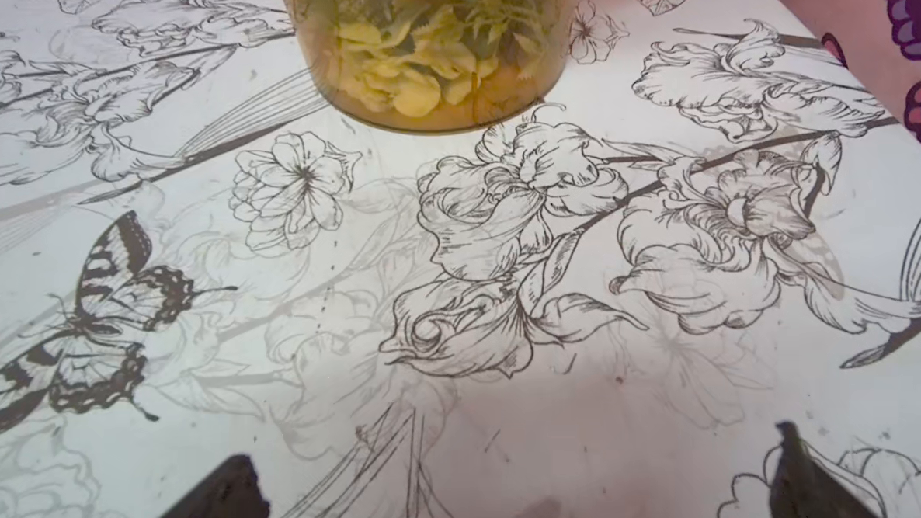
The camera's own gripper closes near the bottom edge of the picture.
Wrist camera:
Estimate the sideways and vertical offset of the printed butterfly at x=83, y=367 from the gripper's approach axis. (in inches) In the tool frame, pointing the fingers straight at the printed butterfly at x=83, y=367 calls for a shift of 5.8 inches left and 1.6 inches down.
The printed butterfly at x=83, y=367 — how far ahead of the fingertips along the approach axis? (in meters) 0.068 meters or so.
